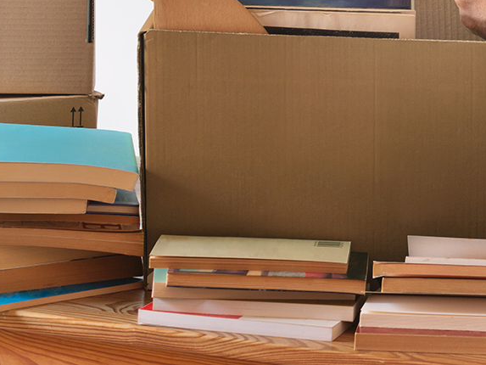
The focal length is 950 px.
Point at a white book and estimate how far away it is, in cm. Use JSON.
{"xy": [244, 325], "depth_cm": 85.4}
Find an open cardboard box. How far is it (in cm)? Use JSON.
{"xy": [340, 133], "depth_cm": 93.8}
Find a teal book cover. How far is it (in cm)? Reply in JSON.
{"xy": [63, 146], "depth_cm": 95.6}
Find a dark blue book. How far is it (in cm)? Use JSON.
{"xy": [326, 0], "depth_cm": 97.0}
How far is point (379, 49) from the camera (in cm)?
92.9
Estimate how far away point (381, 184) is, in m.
0.943
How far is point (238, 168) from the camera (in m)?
0.942
